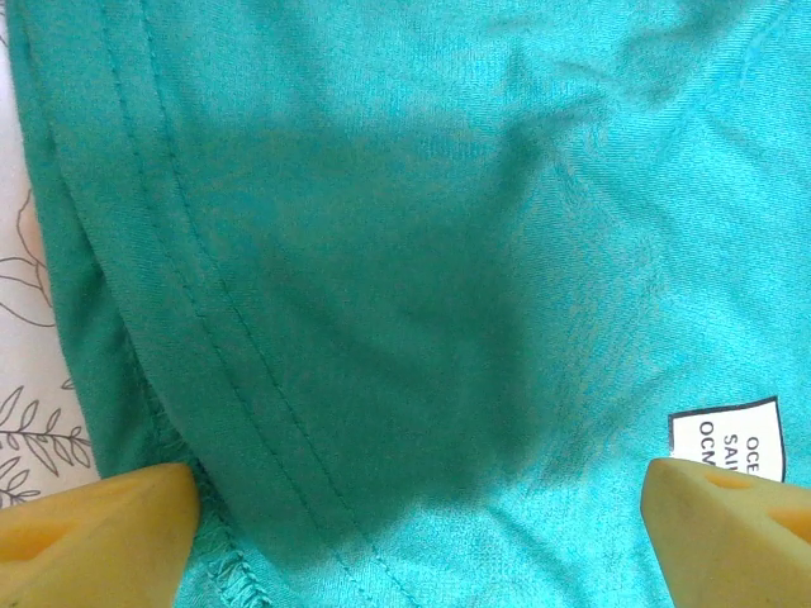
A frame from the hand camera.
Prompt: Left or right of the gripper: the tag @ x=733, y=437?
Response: Right.

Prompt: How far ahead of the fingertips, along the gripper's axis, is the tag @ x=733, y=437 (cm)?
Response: 3.0cm.

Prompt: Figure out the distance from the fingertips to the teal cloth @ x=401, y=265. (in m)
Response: 0.044m.

